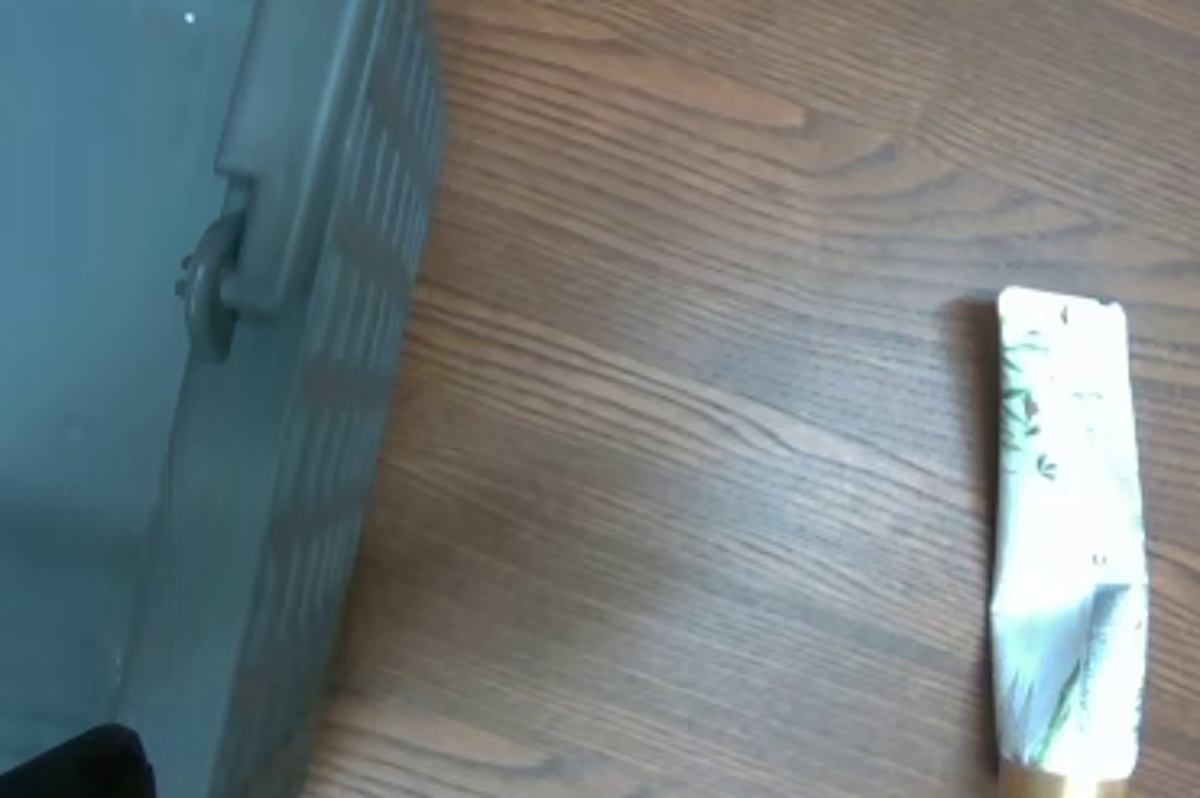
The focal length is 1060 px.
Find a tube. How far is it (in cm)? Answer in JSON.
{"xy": [1071, 546], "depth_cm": 40.1}
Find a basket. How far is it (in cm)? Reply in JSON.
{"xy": [50, 85], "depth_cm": 40.5}
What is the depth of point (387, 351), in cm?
38.0
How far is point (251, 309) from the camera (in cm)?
14.7
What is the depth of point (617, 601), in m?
0.428
